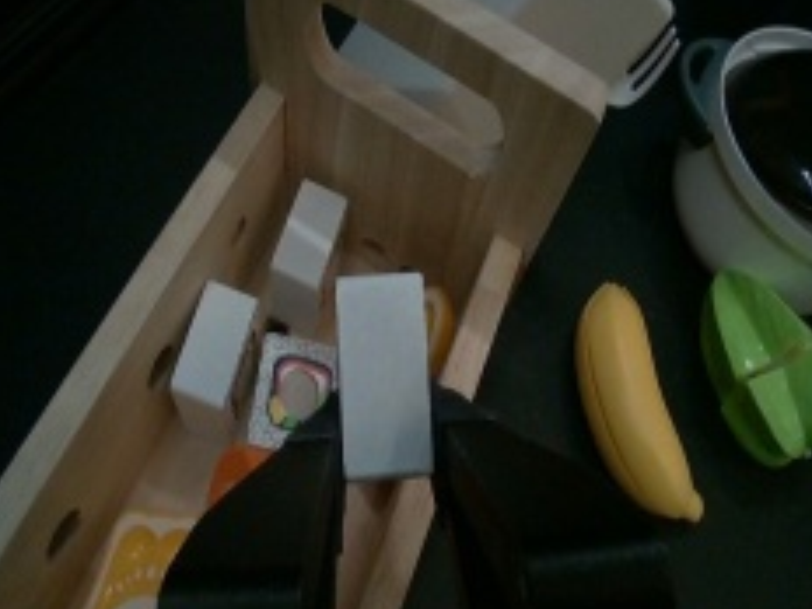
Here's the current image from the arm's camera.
Input: What would you say the width of the banana seen at (631, 400) is?
1. 3.2 centimetres
2. 2.1 centimetres
Output: 1
